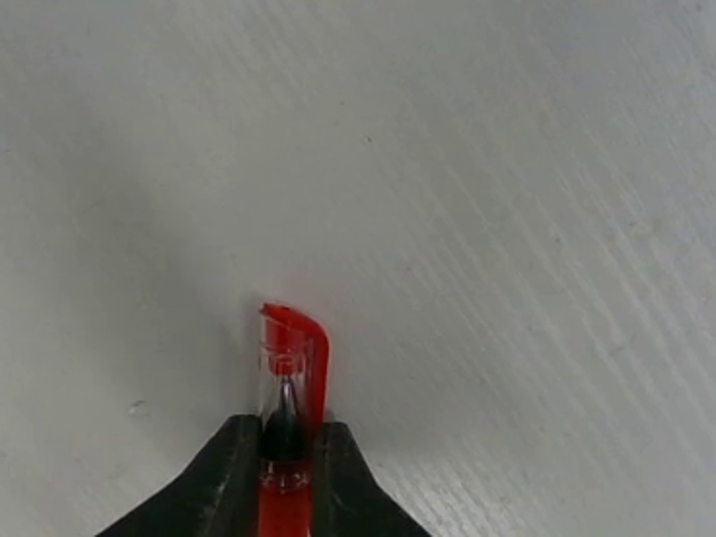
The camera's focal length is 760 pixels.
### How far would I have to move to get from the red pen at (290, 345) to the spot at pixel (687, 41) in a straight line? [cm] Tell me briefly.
Looks like 8.2 cm.

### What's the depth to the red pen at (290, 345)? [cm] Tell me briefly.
The red pen at (290, 345) sits about 13.9 cm away.

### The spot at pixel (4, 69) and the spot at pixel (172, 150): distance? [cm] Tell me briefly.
The distance is about 3.2 cm.

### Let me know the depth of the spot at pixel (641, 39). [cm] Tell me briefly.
I'd estimate 12.6 cm.

